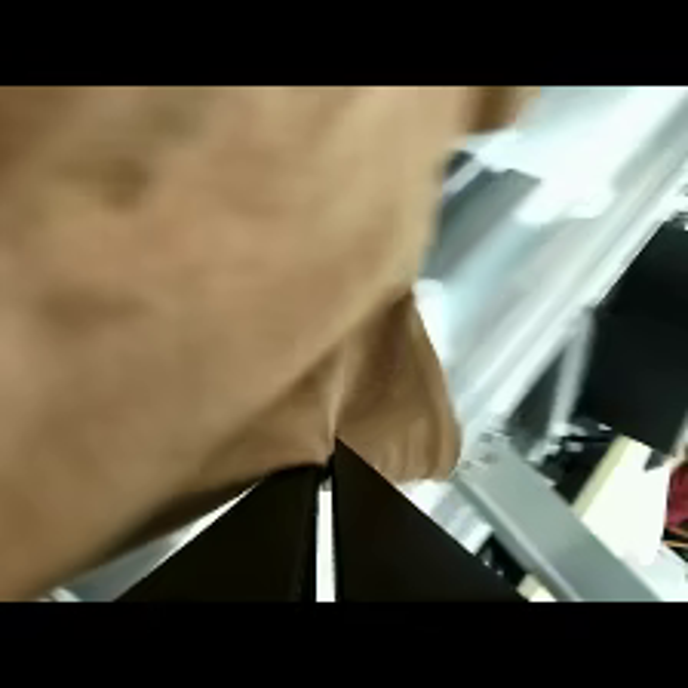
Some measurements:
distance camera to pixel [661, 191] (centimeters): 45.2
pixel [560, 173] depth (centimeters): 33.4
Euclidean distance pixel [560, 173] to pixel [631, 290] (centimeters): 12.7
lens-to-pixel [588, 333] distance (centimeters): 43.6
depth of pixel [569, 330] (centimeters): 41.4
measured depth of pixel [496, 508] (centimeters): 33.9
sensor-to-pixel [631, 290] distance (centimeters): 42.9
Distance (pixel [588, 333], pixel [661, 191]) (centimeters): 10.2
